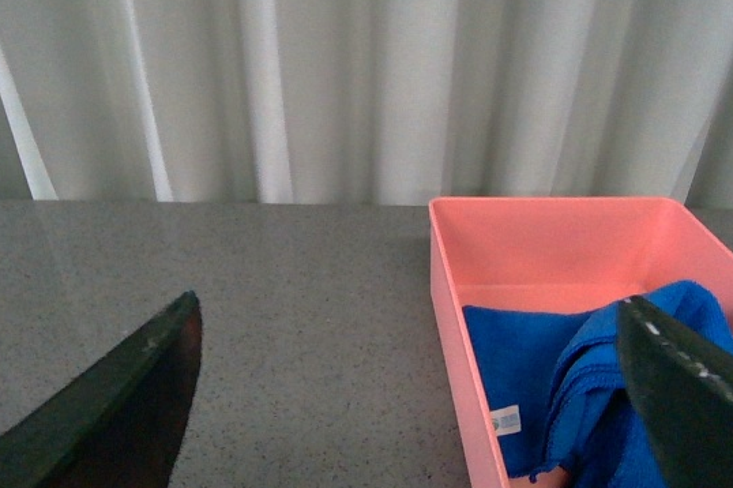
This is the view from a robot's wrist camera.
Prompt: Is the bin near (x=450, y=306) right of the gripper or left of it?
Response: Looks like right.

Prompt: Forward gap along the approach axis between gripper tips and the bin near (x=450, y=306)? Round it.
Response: 24 cm from the fingertips.

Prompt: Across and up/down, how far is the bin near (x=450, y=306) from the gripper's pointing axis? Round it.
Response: Move 6 cm to the right and 22 cm down.

